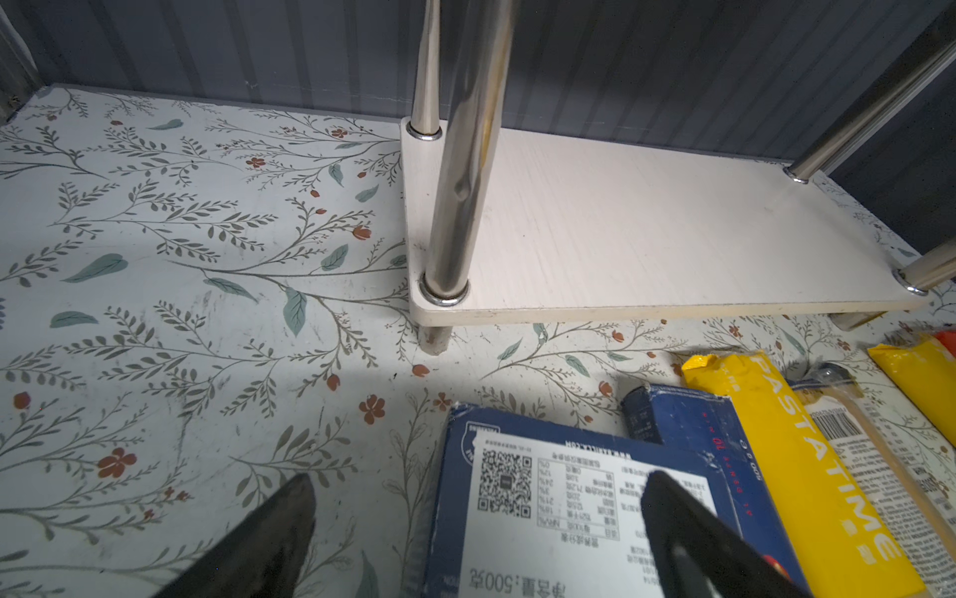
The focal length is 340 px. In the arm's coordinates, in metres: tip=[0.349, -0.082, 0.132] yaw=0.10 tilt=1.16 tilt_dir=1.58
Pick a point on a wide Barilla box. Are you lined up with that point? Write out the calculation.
Wide Barilla box: pixel (543, 517)
Going straight down, the gripper lands at: (453, 520)
Gap right in the picture ≈ 0.036 m
Gap up in the picture ≈ 0.001 m
Picture right, in the arm's axes = (cos(yaw), sin(yaw)) = (cos(0.10), sin(0.10)) = (0.995, 0.100)
Picture up, in the arm's axes = (-sin(yaw), cos(yaw)) = (-0.100, 0.995)
Move = gap right · picture right + gap up · picture up = 0.036 · (0.995, 0.100) + 0.001 · (-0.100, 0.995) = (0.036, 0.005) m
New position = tip + move = (0.349, -0.082) + (0.036, 0.005) = (0.385, -0.077) m
Length of the move = √(0.036² + 0.005²) = 0.036 m
Lined up (within 0.02 m)? 0.036 ≥ 0.02, so no
